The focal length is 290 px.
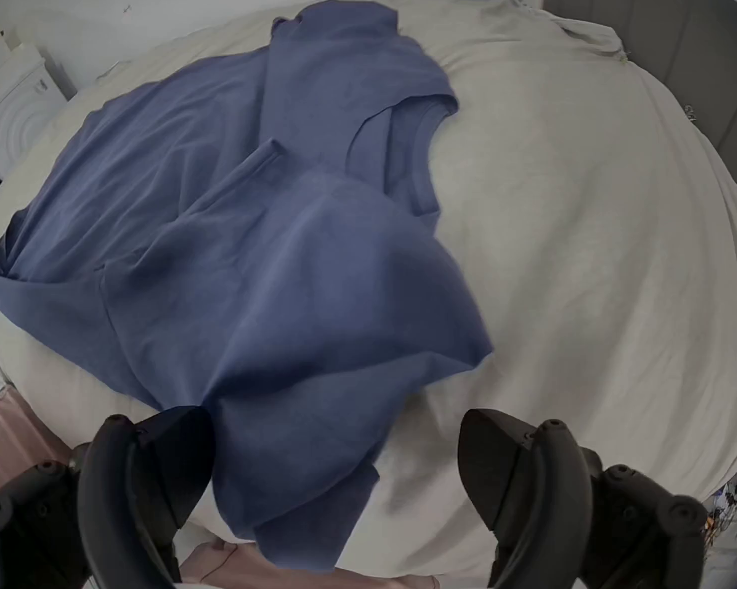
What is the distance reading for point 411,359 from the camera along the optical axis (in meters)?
0.119

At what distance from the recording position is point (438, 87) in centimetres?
19.8

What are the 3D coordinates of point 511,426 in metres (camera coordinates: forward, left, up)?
(0.078, -0.046, -0.042)

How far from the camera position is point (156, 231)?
0.166m

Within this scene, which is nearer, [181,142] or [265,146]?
[265,146]

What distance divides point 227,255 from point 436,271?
11.5 centimetres

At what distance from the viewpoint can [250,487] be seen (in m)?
0.087

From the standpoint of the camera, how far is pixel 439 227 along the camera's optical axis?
155 millimetres

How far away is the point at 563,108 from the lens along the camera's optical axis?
19.3 centimetres

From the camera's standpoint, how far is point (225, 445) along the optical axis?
93 mm

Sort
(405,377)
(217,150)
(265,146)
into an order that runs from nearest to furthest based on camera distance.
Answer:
(405,377)
(265,146)
(217,150)

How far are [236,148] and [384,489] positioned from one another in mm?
253

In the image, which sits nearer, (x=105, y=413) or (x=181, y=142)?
(x=105, y=413)

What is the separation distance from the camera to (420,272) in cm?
12.2

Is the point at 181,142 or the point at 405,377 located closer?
the point at 405,377

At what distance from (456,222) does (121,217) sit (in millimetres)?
262

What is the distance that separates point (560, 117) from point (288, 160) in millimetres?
243

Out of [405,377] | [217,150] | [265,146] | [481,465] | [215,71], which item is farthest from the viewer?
[215,71]

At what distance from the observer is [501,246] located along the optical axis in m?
0.147

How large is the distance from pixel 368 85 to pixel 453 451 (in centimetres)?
27.0

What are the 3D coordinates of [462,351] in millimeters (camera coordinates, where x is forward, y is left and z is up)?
(124, -43, -26)

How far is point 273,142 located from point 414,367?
0.560ft

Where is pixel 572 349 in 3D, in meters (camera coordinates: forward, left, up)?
(0.120, -0.103, -0.028)
